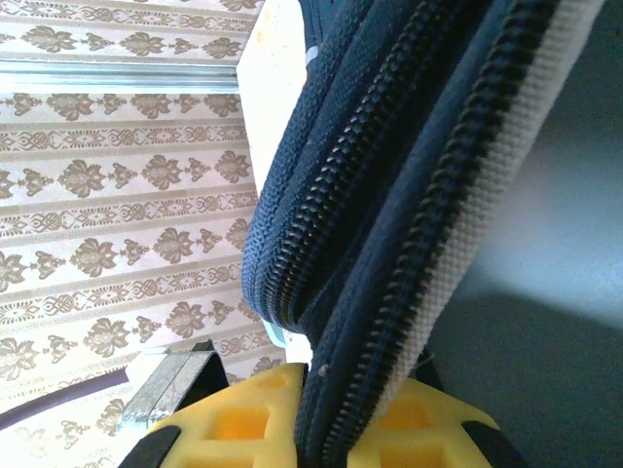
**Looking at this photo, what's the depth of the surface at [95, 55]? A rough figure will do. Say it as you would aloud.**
Six hundred forty-five millimetres

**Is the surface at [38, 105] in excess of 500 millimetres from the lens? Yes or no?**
Yes

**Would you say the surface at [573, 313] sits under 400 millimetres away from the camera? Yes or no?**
Yes

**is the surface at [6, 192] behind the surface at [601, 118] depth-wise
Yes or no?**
Yes

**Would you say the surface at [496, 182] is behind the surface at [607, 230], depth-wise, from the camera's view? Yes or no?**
No

